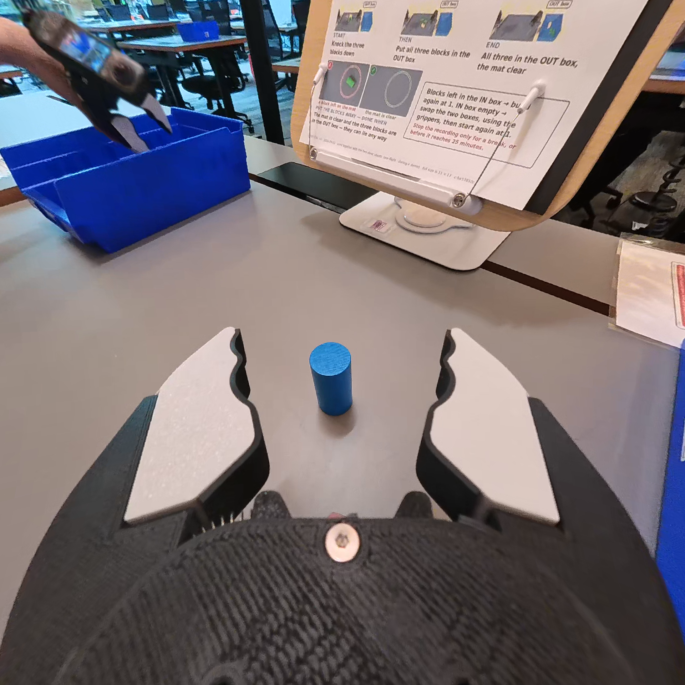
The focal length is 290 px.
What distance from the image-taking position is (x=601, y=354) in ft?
0.88

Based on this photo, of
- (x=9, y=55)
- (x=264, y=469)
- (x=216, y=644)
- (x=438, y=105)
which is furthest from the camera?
(x=9, y=55)

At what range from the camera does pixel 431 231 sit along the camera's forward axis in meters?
0.41

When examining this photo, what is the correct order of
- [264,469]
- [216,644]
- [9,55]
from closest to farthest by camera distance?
[216,644] < [264,469] < [9,55]

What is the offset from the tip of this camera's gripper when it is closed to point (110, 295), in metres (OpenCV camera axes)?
(-0.285, -0.051, 0.208)

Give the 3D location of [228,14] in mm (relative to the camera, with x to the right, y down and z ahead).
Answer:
(-1124, -3229, 2826)

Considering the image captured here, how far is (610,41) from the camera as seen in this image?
195 mm

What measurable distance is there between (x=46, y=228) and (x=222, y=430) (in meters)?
0.64

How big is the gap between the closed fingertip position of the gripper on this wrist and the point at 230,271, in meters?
0.29

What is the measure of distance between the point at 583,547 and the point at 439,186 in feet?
0.93

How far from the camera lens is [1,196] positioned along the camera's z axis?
52.9cm

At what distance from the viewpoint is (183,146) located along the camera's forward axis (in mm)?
411

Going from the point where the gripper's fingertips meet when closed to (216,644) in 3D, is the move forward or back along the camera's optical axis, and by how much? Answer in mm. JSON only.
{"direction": "back", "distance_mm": 106}

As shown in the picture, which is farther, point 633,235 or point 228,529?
point 633,235

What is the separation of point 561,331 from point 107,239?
0.57 m

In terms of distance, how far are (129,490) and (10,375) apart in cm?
35.2

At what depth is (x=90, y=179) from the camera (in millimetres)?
350

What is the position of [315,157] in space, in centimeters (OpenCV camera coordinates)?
(-3.3, -22.2, 34.5)

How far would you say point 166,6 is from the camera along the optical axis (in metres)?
3.20

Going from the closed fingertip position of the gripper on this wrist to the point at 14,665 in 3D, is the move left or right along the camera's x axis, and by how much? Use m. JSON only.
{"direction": "left", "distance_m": 0.047}

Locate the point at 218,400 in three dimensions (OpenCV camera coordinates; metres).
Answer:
(-0.036, 0.017, 0.084)

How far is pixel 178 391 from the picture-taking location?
3.43 inches

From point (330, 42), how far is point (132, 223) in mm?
344

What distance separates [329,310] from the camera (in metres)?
0.32

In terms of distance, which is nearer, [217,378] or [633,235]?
[217,378]

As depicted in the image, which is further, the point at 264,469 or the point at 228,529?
the point at 264,469

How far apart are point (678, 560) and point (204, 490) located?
252 mm
